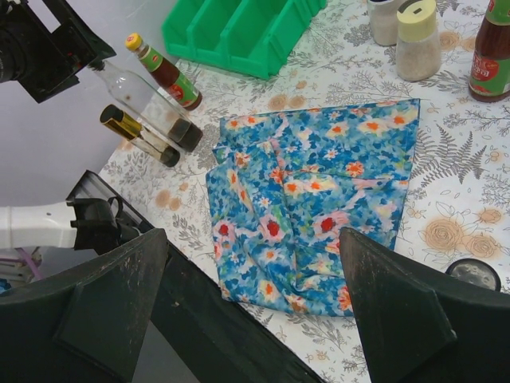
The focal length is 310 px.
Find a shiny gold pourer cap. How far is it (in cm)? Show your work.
Pixel: (114, 119)
Edges: (115, 131), (127, 113)
Size in the image = sqrt((127 - 115)**2 + (131 - 113)**2) = 22 px
Actual size ~ 3.8 cm
Depth = focal length * actual size / size in the image = 310 * 3.8 / 22 = 53.5 cm
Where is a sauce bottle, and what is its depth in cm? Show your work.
Pixel: (167, 75)
Edges: (128, 36), (197, 105)
Size in the image = sqrt((197 - 128)**2 + (105 - 36)**2) = 98 px
Actual size ~ 19.0 cm
Depth = focal length * actual size / size in the image = 310 * 19.0 / 98 = 60.1 cm
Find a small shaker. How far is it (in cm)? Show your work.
Pixel: (418, 45)
Edges: (398, 40), (439, 40)
Size in the image = 439 - 398 = 41 px
Actual size ~ 5.5 cm
Depth = focal length * actual size / size in the image = 310 * 5.5 / 41 = 41.6 cm
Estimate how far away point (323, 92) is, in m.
0.560
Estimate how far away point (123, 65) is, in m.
0.774
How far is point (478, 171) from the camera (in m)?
0.398
